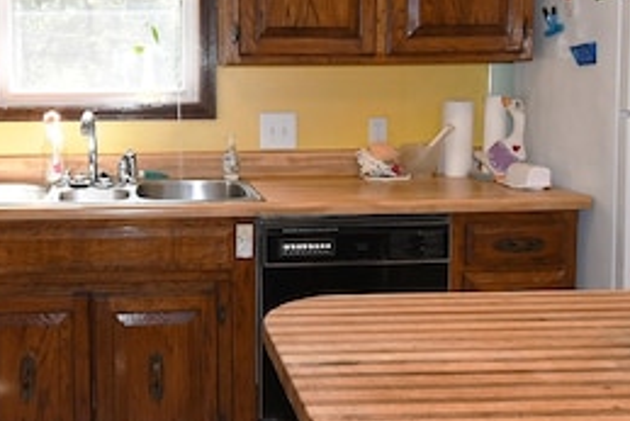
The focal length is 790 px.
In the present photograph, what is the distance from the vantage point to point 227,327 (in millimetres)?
2491

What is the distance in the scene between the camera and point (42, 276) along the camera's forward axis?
91.9 inches

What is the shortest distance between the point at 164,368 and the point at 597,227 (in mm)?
1402

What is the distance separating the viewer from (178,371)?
248cm

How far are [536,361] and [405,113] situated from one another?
199 cm

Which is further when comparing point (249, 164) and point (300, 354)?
point (249, 164)

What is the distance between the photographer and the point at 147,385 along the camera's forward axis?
2.47 metres

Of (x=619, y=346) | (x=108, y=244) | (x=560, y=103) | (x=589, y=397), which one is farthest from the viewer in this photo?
(x=560, y=103)

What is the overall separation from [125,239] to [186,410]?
1.90ft

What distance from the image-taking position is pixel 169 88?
2.92 meters

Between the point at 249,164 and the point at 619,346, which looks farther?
the point at 249,164

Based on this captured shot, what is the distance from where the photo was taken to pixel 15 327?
7.67 ft

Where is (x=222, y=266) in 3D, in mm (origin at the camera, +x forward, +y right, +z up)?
(2450, -292, -170)

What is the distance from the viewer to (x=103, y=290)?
238cm

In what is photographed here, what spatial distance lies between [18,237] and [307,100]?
4.08ft

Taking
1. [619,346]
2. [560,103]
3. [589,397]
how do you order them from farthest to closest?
[560,103]
[619,346]
[589,397]

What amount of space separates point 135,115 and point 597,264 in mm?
1606

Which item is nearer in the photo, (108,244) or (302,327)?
(302,327)

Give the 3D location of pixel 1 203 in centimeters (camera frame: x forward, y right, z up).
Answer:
(236, -98, 2)

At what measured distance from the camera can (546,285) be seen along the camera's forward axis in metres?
2.70

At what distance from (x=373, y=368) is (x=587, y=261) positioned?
5.59ft

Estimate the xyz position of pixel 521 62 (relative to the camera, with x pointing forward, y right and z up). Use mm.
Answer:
(3006, 722, 542)

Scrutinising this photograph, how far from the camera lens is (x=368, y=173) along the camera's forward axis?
2986 millimetres
